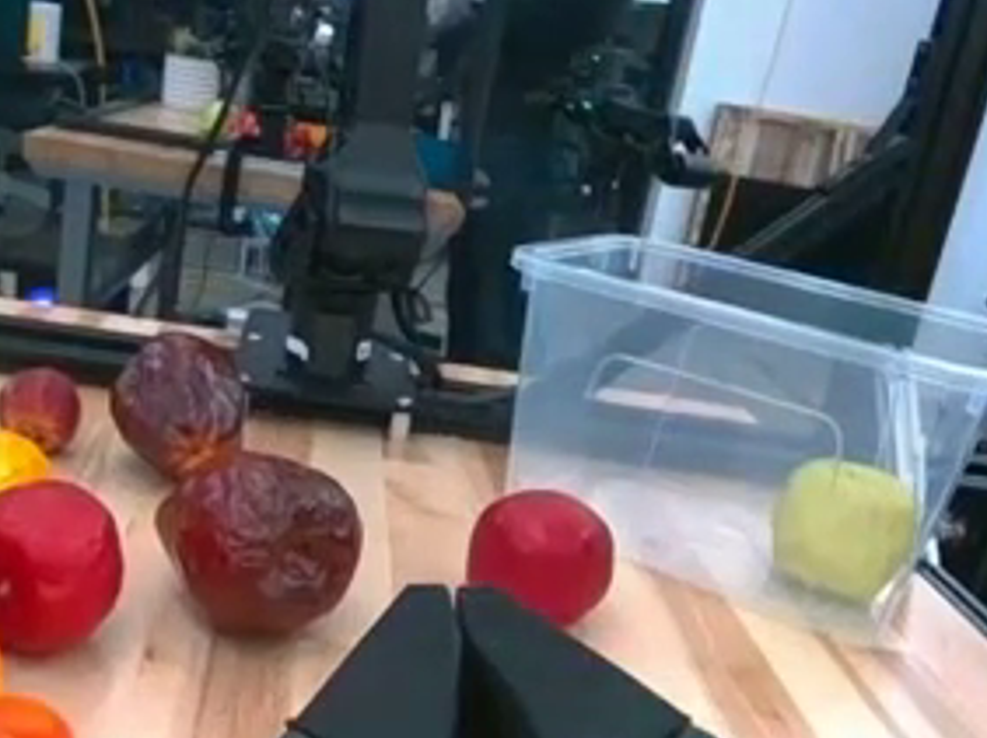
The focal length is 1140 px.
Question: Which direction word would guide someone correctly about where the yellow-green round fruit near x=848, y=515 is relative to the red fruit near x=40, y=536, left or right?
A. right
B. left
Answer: A

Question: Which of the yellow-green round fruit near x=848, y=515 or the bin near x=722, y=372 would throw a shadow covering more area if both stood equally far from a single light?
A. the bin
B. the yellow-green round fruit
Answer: A

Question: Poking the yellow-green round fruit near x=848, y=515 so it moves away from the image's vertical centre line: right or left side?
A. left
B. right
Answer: A

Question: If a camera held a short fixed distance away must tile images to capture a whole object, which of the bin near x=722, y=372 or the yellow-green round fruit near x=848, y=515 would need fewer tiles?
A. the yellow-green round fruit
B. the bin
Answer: A

